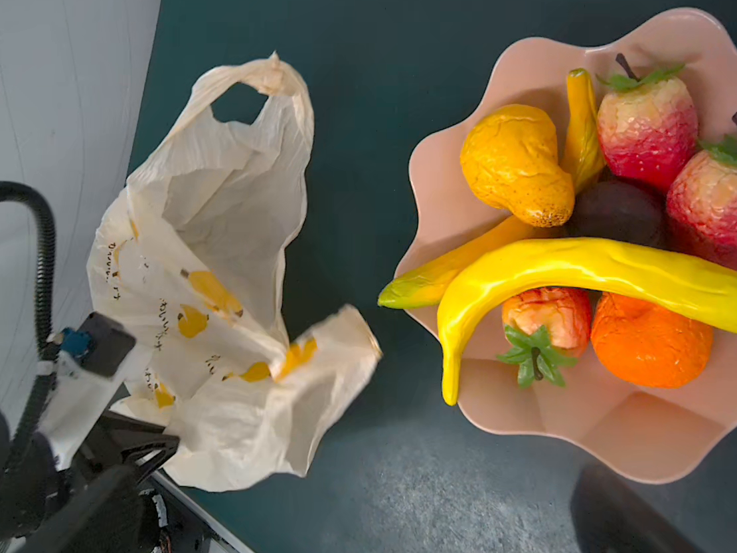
offset from gripper axis to the pear-shaped yellow fruit at [517, 164] (mm) = right 112, up 4
the pear-shaped yellow fruit at [517, 164] camera depth (mm) = 283
